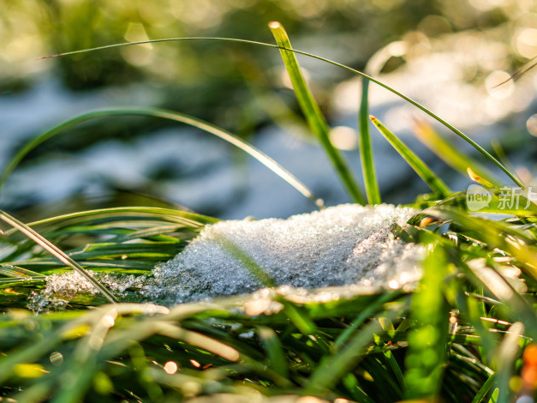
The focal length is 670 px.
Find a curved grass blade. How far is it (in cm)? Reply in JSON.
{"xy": [327, 61], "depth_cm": 19.1}
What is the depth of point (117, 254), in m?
0.219
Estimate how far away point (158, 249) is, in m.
0.220
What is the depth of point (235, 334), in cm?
18.1
